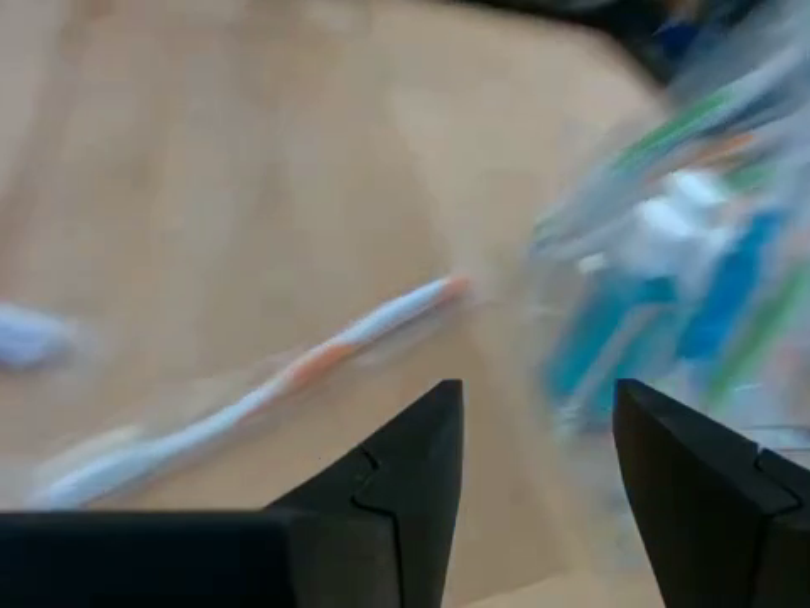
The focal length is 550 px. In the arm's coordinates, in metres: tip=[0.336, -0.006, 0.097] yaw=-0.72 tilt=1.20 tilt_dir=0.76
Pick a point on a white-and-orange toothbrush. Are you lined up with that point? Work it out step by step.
White-and-orange toothbrush: at (120, 466)
Spot straight below the gripper: (439, 591)
Gap right in the image ≈ -0.104 m
Gap up in the image ≈ 0.021 m
Image right, in the arm's axes = (cos(yaw), sin(yaw)) = (cos(-0.72), sin(-0.72)) = (0.752, -0.659)
Image up, in the arm's axes = (-sin(yaw), cos(yaw)) = (0.659, 0.752)
Move = gap right × image right + gap up × image up = -0.104 × (0.752, -0.659) + 0.021 × (0.659, 0.752) = (-0.064, 0.084) m
Target = tip + move = (0.336, -0.006) + (-0.064, 0.084) = (0.272, 0.078) m
Distance to move = √((-0.064)² + 0.084²) = 0.106 m
Lined up (within 0.02 m)? 0.106 ≥ 0.02, so no
